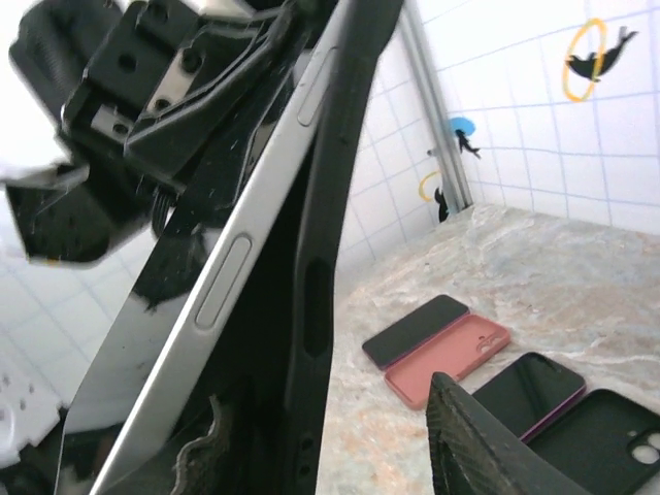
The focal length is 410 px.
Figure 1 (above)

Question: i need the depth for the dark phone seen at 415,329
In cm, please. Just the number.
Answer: 55

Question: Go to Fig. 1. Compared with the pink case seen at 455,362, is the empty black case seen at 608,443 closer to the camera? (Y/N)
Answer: Y.

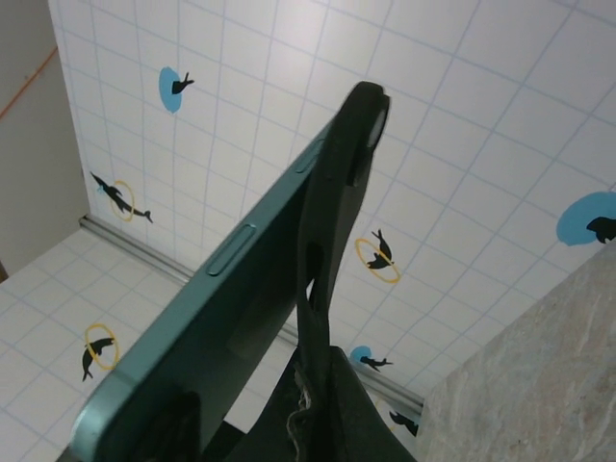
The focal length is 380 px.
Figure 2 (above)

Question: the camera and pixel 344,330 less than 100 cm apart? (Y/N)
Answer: Y.

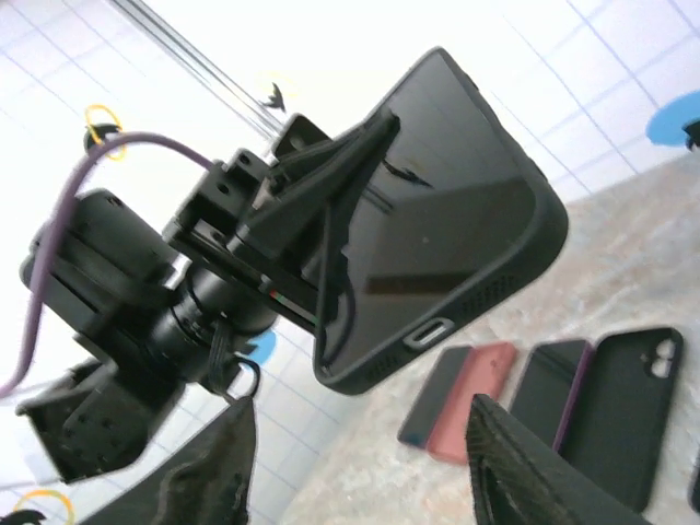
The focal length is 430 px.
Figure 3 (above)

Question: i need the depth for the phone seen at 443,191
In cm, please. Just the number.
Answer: 12

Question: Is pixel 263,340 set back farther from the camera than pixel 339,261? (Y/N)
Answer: Y.

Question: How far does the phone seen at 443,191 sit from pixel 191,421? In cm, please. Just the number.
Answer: 74

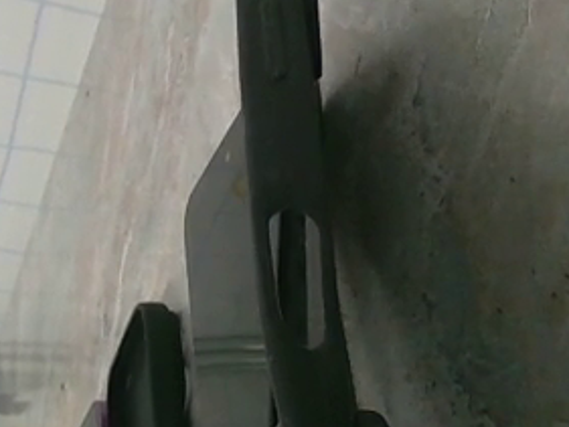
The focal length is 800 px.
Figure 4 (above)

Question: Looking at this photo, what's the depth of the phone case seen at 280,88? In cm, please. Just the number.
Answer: 11

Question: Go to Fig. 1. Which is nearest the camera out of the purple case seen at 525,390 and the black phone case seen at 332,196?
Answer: black phone case

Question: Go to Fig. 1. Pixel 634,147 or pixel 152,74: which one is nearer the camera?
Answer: pixel 152,74

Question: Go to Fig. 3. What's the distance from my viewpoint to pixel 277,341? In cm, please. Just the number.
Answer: 82

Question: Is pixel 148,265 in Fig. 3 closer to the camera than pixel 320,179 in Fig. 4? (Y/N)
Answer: N.

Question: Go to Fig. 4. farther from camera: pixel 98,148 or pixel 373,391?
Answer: pixel 98,148

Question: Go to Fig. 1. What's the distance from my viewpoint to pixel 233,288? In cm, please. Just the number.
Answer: 7

